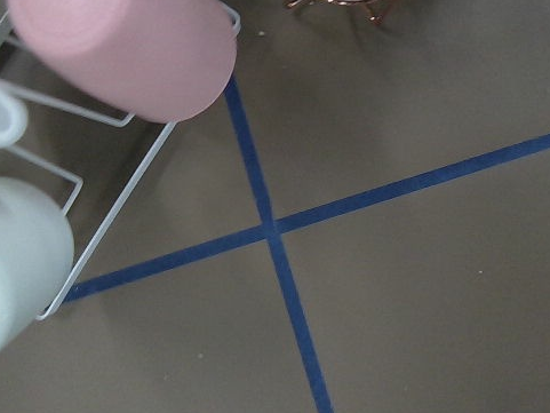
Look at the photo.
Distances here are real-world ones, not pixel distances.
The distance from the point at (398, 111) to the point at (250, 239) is 0.131 m.
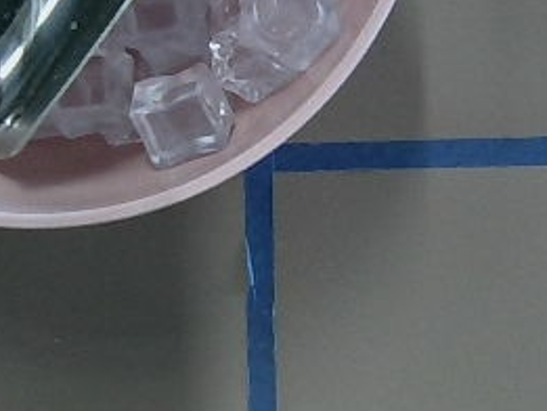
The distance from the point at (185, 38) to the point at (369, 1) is 0.064 m.
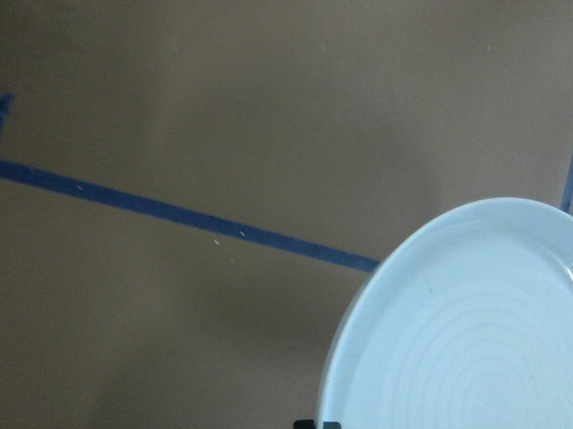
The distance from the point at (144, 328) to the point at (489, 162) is 0.267 m.
